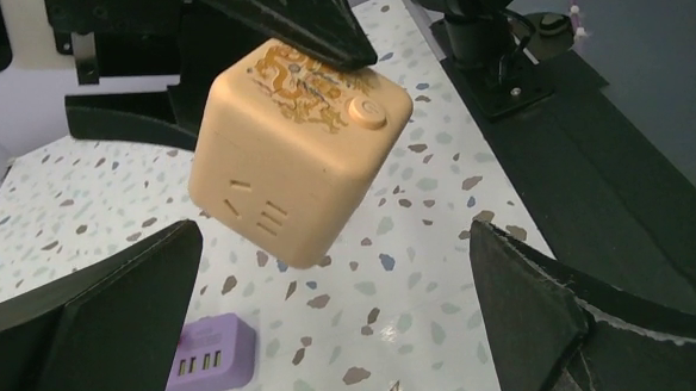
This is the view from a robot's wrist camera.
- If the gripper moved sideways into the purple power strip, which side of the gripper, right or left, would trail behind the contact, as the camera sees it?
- right
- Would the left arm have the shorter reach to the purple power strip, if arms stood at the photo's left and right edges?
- yes
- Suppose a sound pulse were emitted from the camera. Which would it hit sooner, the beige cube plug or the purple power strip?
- the beige cube plug
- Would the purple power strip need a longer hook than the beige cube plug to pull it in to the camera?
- yes
